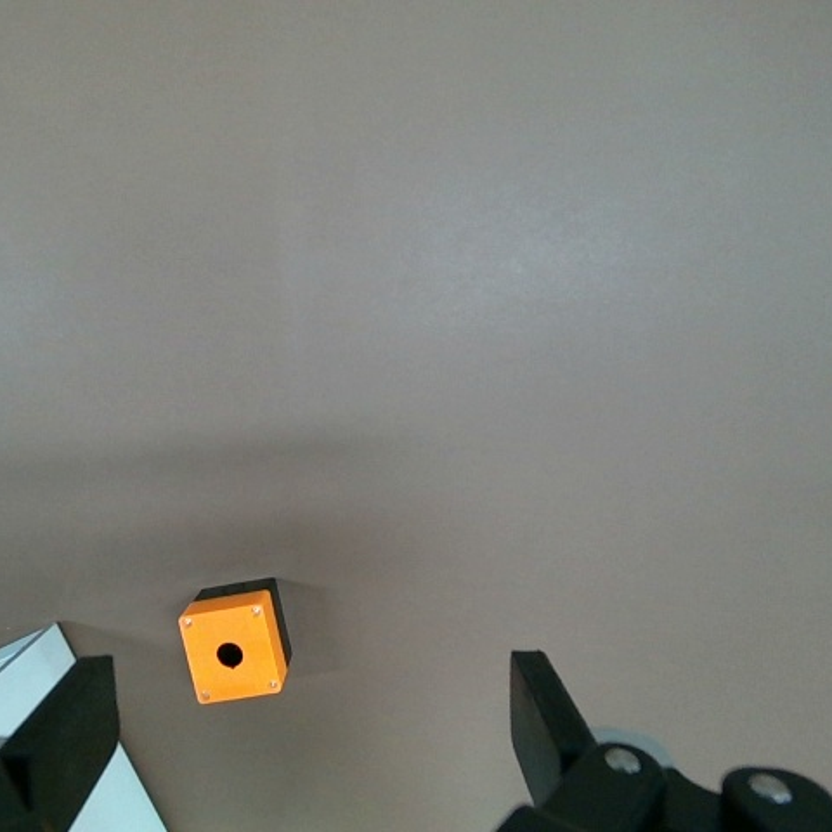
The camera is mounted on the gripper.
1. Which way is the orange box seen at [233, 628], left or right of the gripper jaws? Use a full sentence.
Aligning the TCP with the orange box seen at [233, 628] requires a shift to the left.
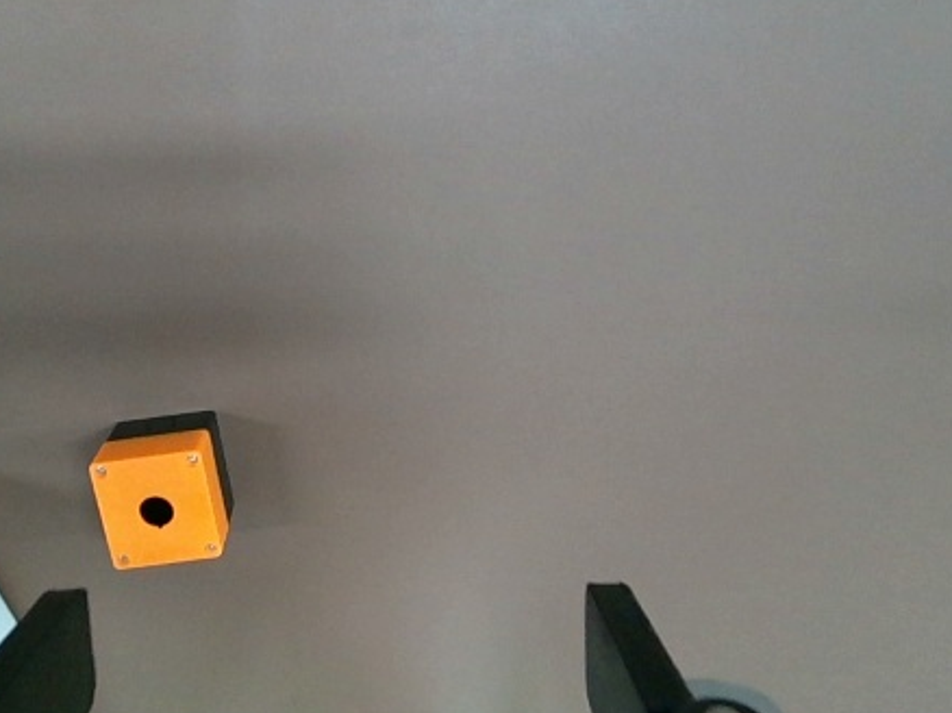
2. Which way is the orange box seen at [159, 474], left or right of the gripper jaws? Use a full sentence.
Aligning the TCP with the orange box seen at [159, 474] requires a shift to the left.
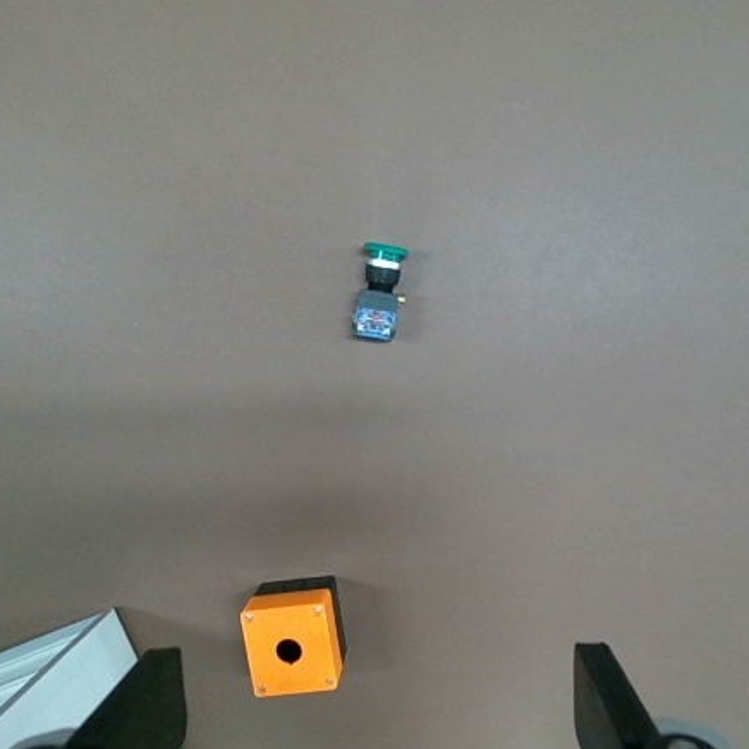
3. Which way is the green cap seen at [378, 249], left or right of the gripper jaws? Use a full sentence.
Aligning the TCP with the green cap seen at [378, 249] requires a shift to the left.
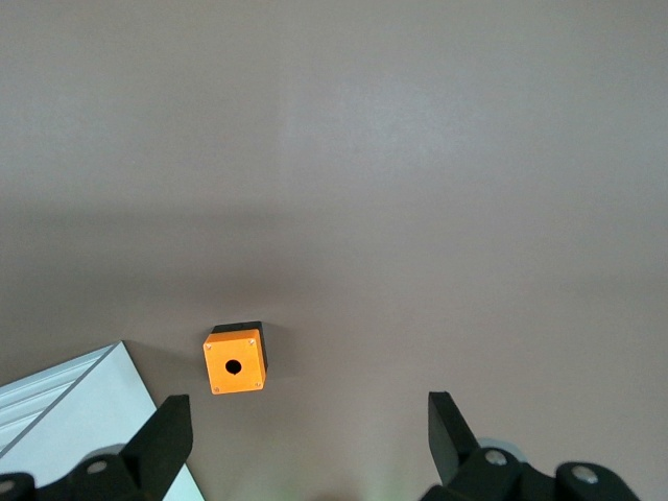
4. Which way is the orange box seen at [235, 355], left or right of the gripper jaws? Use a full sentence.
Aligning the TCP with the orange box seen at [235, 355] requires a shift to the left.
